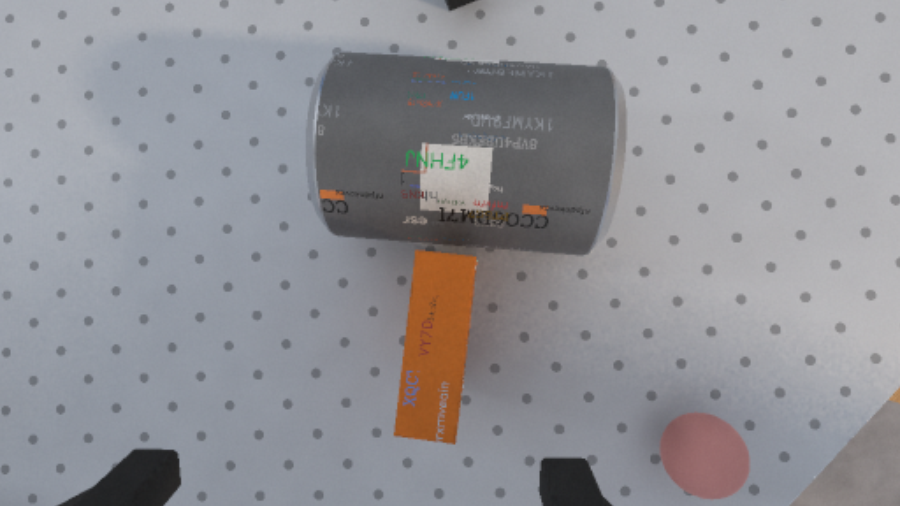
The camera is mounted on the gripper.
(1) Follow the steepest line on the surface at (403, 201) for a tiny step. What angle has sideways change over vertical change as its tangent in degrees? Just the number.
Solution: 49
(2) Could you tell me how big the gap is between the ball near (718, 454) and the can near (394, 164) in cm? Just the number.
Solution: 8.4
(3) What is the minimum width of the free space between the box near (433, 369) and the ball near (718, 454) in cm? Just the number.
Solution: 8.8
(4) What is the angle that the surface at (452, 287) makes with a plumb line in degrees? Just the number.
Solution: 90
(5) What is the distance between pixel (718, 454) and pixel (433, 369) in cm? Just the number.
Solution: 12.6
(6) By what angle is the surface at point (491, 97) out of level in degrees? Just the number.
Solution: 20
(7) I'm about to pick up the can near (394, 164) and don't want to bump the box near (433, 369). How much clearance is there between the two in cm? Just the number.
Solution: 0.5
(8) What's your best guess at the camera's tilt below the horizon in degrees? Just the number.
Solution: 86
